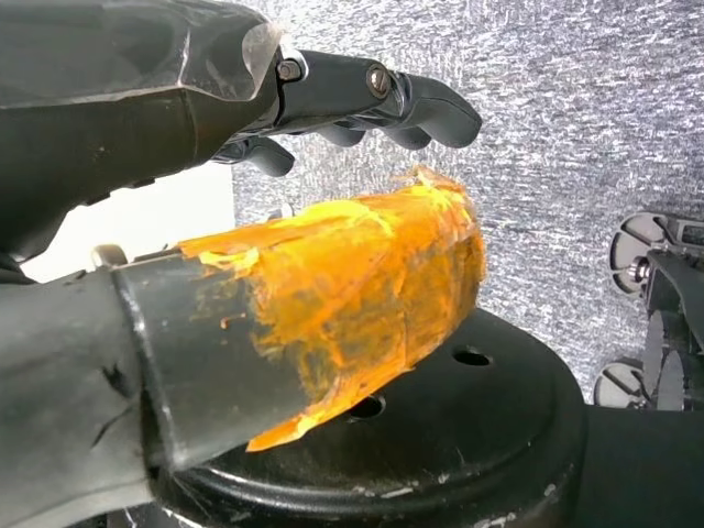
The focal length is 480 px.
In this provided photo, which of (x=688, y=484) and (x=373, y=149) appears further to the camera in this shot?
(x=373, y=149)

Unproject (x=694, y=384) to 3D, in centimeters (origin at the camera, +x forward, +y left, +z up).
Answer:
(22.9, -16.4, -5.8)

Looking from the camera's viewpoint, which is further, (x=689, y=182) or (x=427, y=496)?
(x=689, y=182)

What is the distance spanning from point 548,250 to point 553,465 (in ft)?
1.83

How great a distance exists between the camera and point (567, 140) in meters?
0.56

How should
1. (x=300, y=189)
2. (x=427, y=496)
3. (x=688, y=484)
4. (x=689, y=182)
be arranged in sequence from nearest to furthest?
(x=427, y=496), (x=688, y=484), (x=689, y=182), (x=300, y=189)

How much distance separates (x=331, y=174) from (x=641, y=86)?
535 mm

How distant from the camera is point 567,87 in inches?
21.47

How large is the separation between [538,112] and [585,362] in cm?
31.2

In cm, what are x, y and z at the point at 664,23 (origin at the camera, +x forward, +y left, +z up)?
(46.2, -30.1, 23.2)

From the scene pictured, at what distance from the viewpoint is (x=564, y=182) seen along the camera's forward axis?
56.9cm

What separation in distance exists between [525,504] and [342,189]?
827 millimetres

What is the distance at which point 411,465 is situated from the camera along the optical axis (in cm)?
8.2

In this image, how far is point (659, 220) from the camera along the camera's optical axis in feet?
1.60

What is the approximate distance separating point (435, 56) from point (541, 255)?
0.32 metres

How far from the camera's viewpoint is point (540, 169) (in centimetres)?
58.9

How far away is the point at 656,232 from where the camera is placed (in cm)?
48.9

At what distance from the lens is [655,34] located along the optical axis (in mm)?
470

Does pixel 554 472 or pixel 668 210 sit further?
pixel 668 210

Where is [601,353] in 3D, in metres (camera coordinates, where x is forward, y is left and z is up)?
(0.577, -0.300, -0.108)

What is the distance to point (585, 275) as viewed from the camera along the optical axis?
1.874 feet

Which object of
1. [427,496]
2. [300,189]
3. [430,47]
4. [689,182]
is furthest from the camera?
[300,189]

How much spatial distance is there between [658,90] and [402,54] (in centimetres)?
36.8
